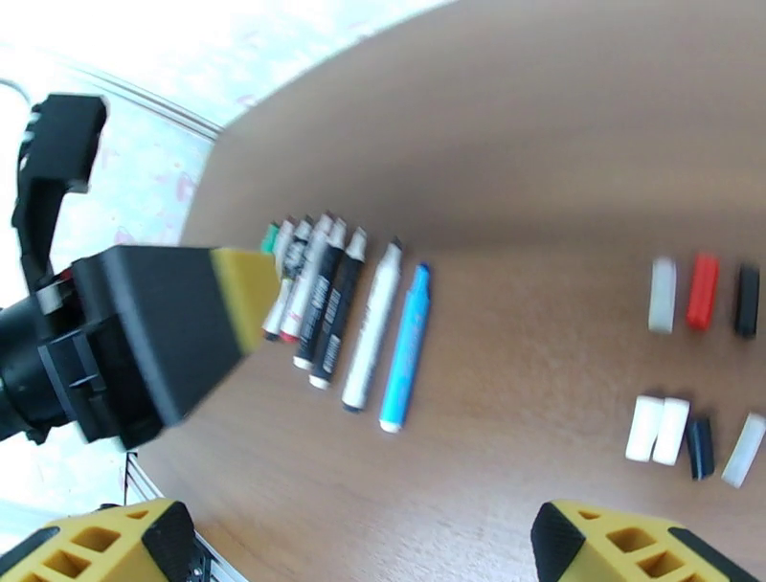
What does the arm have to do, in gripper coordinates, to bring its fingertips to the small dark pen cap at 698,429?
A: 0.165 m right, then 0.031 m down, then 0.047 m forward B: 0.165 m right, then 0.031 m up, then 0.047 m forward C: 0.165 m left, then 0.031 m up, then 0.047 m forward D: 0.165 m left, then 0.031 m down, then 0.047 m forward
A

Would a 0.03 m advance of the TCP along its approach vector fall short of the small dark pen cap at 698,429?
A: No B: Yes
B

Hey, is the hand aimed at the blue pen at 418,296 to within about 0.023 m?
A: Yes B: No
B

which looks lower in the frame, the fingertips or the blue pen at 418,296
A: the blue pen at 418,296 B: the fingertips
B

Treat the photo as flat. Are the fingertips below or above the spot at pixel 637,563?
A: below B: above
B

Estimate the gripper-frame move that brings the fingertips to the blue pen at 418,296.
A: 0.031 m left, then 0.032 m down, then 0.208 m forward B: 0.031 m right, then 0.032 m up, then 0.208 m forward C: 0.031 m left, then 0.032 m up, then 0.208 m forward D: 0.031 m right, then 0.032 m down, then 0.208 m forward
D

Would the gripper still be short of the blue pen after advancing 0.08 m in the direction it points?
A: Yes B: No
A

